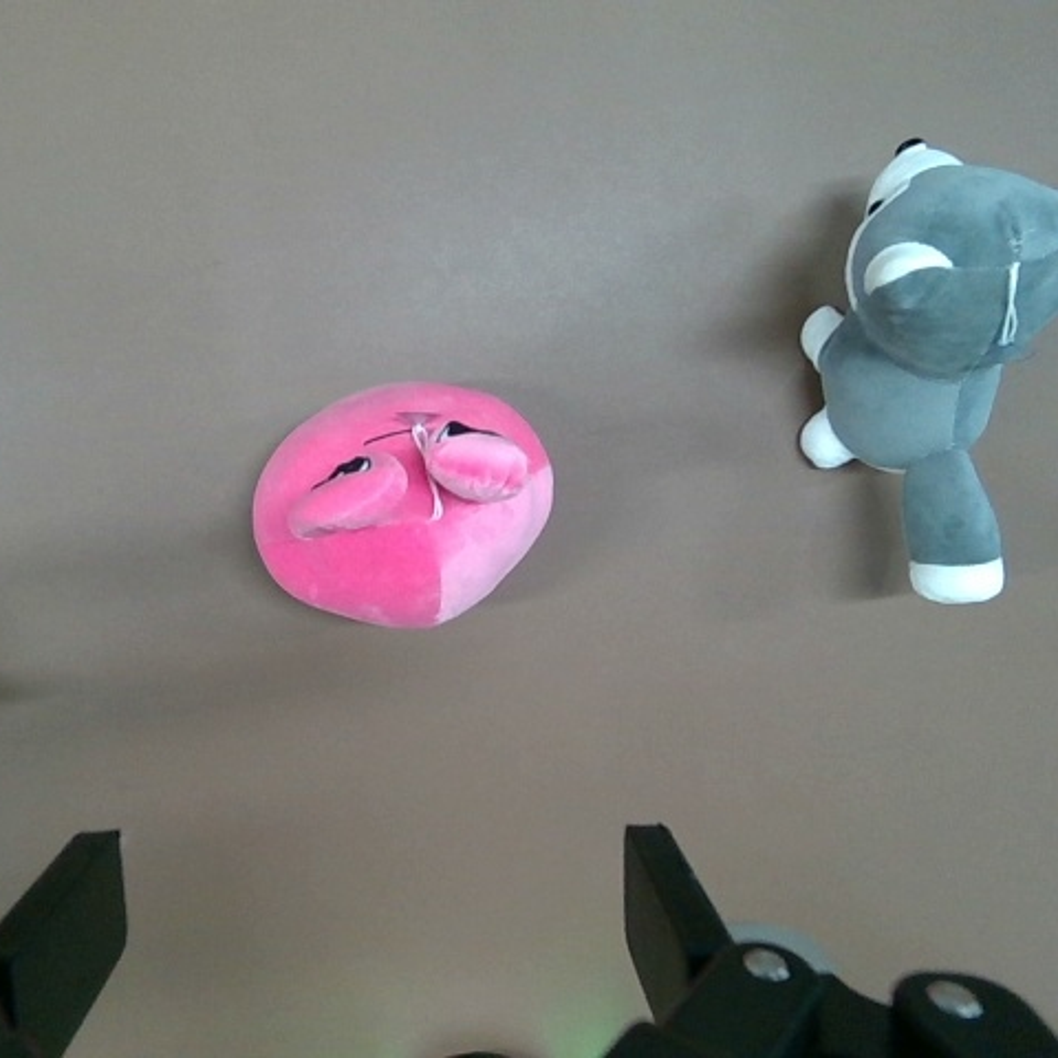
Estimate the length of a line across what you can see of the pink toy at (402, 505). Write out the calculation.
Physical size ≈ 18.5 cm
Opposite edges: (254, 505), (549, 505)
Apparent size = 549 - 254 = 295 px
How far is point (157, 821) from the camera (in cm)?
64.8
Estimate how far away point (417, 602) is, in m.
0.50
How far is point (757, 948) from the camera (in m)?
0.11
